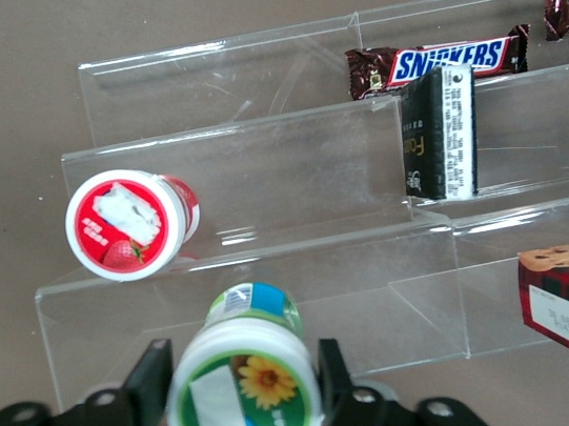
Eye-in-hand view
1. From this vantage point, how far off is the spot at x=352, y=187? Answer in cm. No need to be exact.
29
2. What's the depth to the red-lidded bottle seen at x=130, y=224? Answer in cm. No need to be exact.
19
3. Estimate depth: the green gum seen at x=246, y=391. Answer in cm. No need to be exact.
13
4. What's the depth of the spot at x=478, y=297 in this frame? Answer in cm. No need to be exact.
23
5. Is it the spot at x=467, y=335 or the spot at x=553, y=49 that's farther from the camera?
spot at x=553, y=49
